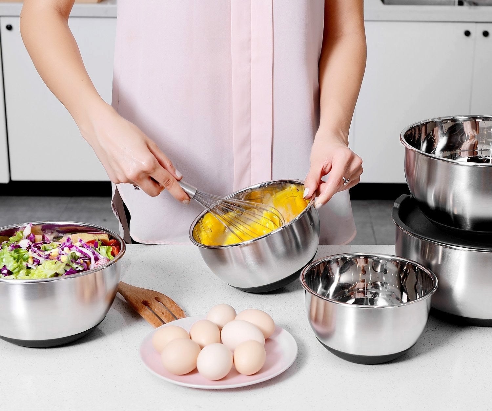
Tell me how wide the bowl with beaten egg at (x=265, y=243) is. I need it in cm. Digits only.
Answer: 17.8
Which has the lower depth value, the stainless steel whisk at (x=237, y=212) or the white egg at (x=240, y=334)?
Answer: white egg
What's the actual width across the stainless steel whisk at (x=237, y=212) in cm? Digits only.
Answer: 5.3
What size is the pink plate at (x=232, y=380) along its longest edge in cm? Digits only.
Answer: 19.6
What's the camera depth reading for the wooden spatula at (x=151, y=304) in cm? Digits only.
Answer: 125.7
